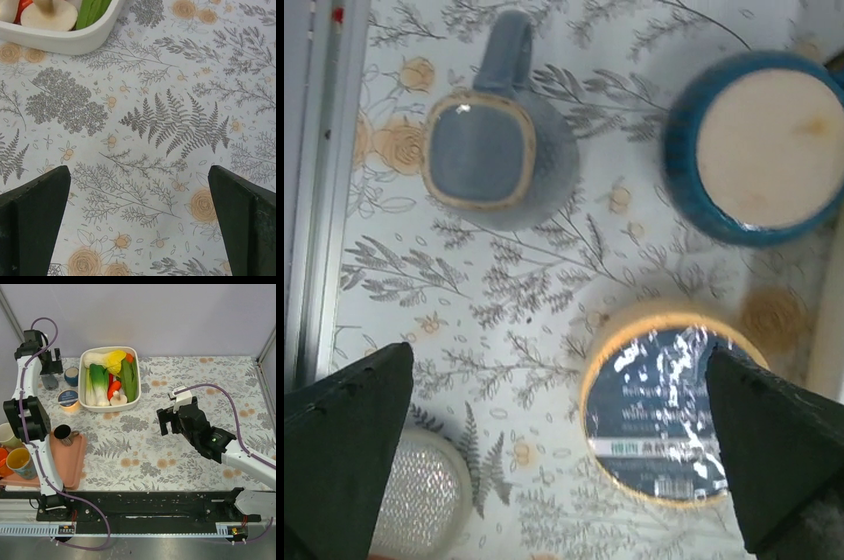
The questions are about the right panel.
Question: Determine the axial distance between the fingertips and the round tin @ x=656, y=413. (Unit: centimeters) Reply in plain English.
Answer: Along the gripper's pointing direction, the round tin @ x=656, y=413 lies ahead of the fingertips by 3 cm.

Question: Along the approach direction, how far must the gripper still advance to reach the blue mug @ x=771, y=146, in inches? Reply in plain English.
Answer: The approach depth from the fingertips to the blue mug @ x=771, y=146 is about 4 in.

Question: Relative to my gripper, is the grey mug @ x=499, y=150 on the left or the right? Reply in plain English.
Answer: To bring the tool in line with the grey mug @ x=499, y=150, nudge it left.

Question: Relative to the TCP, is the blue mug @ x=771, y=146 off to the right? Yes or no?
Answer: yes

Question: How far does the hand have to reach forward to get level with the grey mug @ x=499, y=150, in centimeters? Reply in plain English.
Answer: Along the gripper's pointing direction, the grey mug @ x=499, y=150 lies ahead of the fingertips by 7 cm.

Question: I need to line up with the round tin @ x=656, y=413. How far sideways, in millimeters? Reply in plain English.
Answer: The arm's lateral step to align the jaws with the round tin @ x=656, y=413 is 49 mm to the right.

